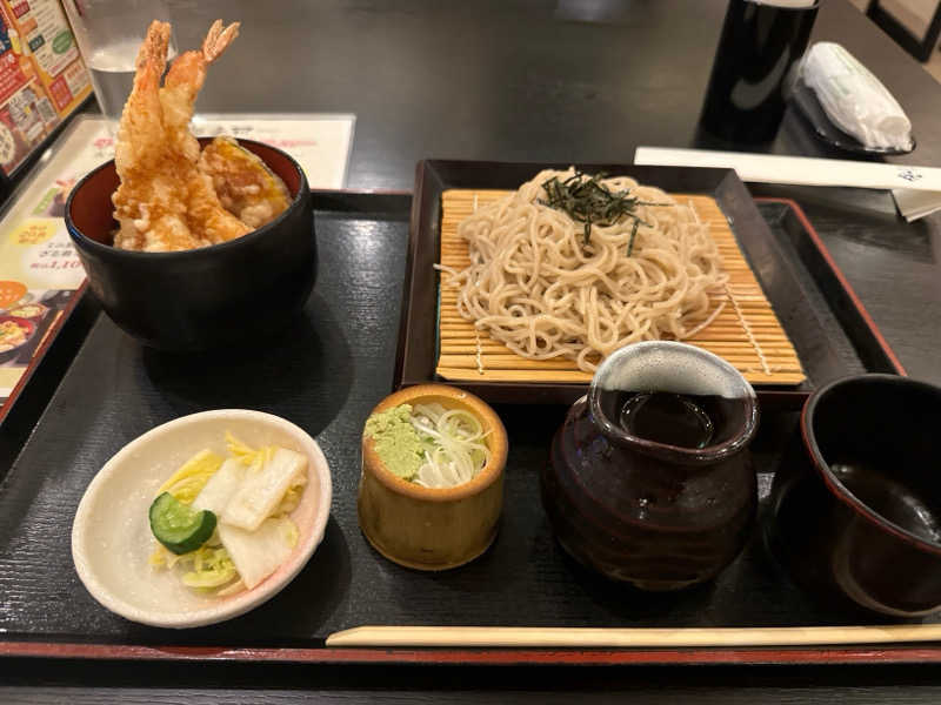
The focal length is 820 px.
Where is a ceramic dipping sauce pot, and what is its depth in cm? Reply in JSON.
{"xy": [656, 468], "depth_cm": 30.3}
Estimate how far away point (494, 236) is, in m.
0.470
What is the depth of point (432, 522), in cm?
32.5
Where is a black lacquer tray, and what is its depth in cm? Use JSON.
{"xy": [762, 244], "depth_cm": 48.4}
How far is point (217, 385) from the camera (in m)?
0.418
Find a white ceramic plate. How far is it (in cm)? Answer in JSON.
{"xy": [128, 522], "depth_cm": 33.9}
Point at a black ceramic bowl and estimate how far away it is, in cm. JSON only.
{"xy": [202, 274], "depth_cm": 36.4}
